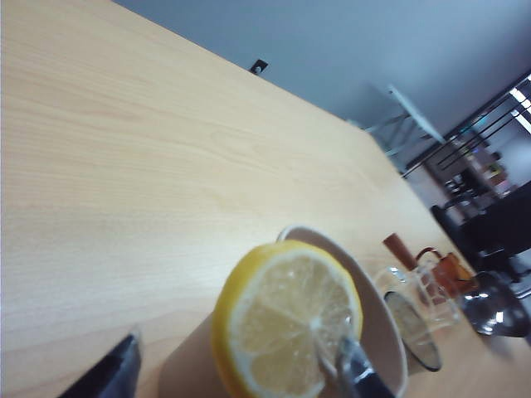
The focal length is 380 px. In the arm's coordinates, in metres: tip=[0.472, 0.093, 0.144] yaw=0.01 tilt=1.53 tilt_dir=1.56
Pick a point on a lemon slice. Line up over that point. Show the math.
Lemon slice: at (286, 324)
Spot straight below the gripper: (223, 362)
Error right in the picture ≈ 0.015 m
Error up in the picture ≈ 0.015 m
Picture right, in the arm's axes = (cos(yaw), sin(yaw)) = (cos(0.01), sin(0.01)) = (1.000, 0.010)
Picture up, in the arm's axes = (-sin(yaw), cos(yaw)) = (-0.010, 1.000)
Move = error right × picture right + error up × picture up = 0.015 × (1.000, 0.010) + 0.015 × (-0.010, 1.000) = (0.015, 0.015) m
Goal = tip + move = (0.472, 0.093) + (0.015, 0.015) = (0.487, 0.108) m
Length of the move = √(0.015² + 0.015²) = 0.021 m
Lined up before moving (within 0.02 m)? 0.021 ≥ 0.02, so no
